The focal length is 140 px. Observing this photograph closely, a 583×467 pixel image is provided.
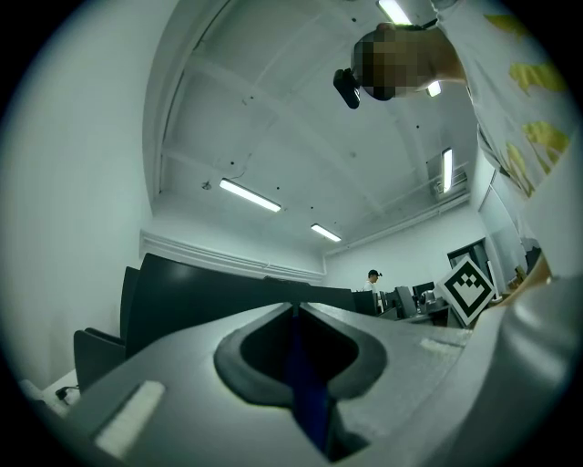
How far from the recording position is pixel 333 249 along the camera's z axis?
4516 mm

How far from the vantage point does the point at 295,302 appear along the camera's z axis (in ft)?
0.92

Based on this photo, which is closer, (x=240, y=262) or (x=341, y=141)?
(x=341, y=141)

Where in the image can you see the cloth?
[308, 394]

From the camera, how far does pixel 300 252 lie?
14.224 feet

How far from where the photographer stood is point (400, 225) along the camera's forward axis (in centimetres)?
306.2

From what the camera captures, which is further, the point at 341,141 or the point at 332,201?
the point at 332,201

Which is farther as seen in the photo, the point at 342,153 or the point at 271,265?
the point at 271,265

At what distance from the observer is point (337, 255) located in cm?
450.4

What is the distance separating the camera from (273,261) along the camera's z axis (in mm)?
3622

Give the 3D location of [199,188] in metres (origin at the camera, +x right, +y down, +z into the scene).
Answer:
(-2.039, -1.018, 2.630)

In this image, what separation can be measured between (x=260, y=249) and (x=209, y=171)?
2184 millimetres

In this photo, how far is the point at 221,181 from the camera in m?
1.97

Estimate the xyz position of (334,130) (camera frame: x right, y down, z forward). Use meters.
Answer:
(0.682, -1.655, 1.843)

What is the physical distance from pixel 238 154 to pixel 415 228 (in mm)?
4493

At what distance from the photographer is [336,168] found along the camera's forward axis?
2.47 metres

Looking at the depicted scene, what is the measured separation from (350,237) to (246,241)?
3244mm

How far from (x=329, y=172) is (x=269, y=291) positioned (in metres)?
2.80
